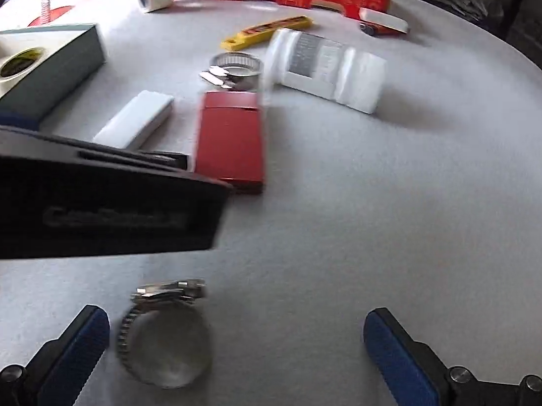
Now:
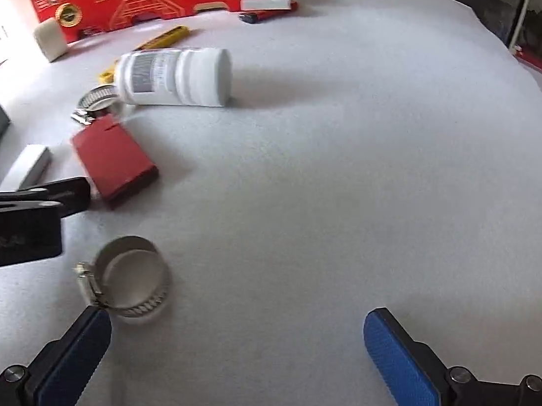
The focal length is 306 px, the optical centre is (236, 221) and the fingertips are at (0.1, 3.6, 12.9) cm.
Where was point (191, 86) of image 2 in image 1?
[353, 86]
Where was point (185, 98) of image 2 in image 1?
[339, 95]
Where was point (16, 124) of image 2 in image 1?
[115, 67]
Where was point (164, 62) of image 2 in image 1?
[331, 52]
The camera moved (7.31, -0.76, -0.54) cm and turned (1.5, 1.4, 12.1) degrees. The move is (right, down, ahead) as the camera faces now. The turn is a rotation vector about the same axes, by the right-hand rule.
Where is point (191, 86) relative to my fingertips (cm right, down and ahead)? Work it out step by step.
Match in image 1: (353, 86)
Lens distortion: too large to triangulate
Estimated depth ~ 16.7 cm
Right of the camera ~ -2.7 cm
Down from the camera ~ -8.0 cm
From the fingertips = (right, down, depth) - fingertips = (-2.7, -8.0, 16.7) - (0.1, 3.6, 12.9) = (-2.8, -11.6, 3.8) cm
Is that point where the fingertips would close? no
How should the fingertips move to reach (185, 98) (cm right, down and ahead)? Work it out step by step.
Match in image 1: (339, 95)
Lens distortion: too large to triangulate
Estimated depth ~ 17.6 cm
Right of the camera ~ -3.2 cm
Down from the camera ~ -7.6 cm
From the fingertips = (right, down, depth) - fingertips = (-3.2, -7.6, 17.6) - (0.1, 3.6, 12.9) = (-3.3, -11.2, 4.7) cm
Is that point where the fingertips would close? no
